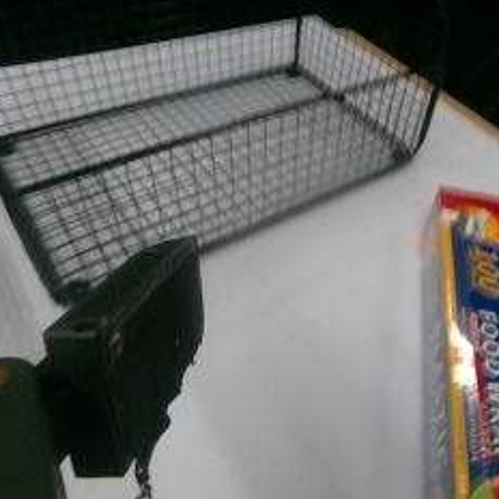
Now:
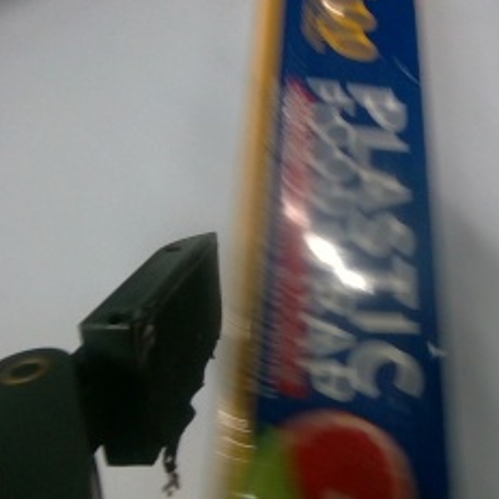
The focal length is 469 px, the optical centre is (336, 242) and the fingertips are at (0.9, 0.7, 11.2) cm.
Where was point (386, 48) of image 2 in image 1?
out of view
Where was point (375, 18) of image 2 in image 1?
out of view
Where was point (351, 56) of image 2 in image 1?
[490, 290]
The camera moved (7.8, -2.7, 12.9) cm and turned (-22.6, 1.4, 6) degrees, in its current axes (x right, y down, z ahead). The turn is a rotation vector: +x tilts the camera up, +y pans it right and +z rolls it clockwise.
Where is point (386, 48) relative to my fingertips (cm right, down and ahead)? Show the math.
Match in image 1: out of view, so can't triangulate
Depth ≈ 14.5 cm
Right of the camera = (x - centre x) · depth / focal length = (386 - 336) · 14.5 / 469 = 1.5 cm
Down from the camera = (y - centre y) · depth / focal length = (48 - 242) · 14.5 / 469 = -6.0 cm
Offset = (right, down, depth) - fingertips = (1.5, -6.0, 14.5) - (0.9, 0.7, 11.2) = (0.6, -6.7, 3.3) cm
Between the fingers? no
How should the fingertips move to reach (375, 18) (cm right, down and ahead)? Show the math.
Match in image 1: out of view, so can't triangulate
Depth ≈ 14.9 cm
Right of the camera = (x - centre x) · depth / focal length = (375 - 336) · 14.9 / 469 = 1.2 cm
Down from the camera = (y - centre y) · depth / focal length = (18 - 242) · 14.9 / 469 = -7.1 cm
Offset = (right, down, depth) - fingertips = (1.2, -7.1, 14.9) - (0.9, 0.7, 11.2) = (0.3, -7.8, 3.7) cm
Between the fingers? no
